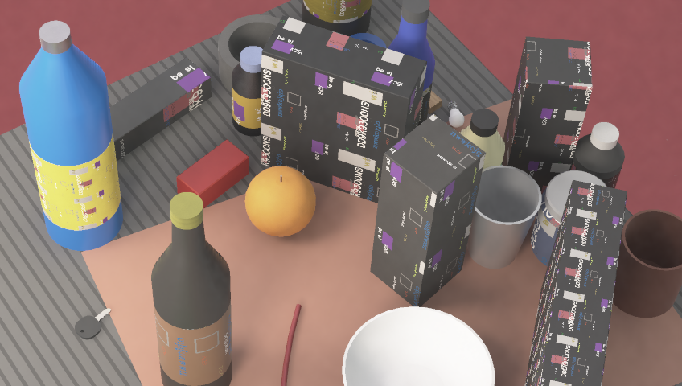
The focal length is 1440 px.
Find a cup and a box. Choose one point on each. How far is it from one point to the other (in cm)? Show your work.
Cup: pixel (502, 204), depth ~ 163.5 cm
Box: pixel (158, 105), depth ~ 170.9 cm
Difference in the image plane ~ 41.7 cm
Depth difference = 170.9 - 163.5 = 7.4 cm
Total distance = sqrt(difference in the image plane**2 + depth difference**2) = sqrt(41.7**2 + 7.4**2) = 42.4 cm
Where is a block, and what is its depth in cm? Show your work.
Pixel: (215, 173)
Opposite edges: (200, 158), (225, 190)
Apparent size = sqrt((225 - 200)**2 + (190 - 158)**2) = 41 px
True size ~ 4.7 cm
Distance from the camera = focal length * true size / apparent size = 1440 * 4.7 / 41 = 165.1 cm
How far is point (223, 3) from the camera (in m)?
2.86
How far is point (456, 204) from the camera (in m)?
1.49
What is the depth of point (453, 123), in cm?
174.8
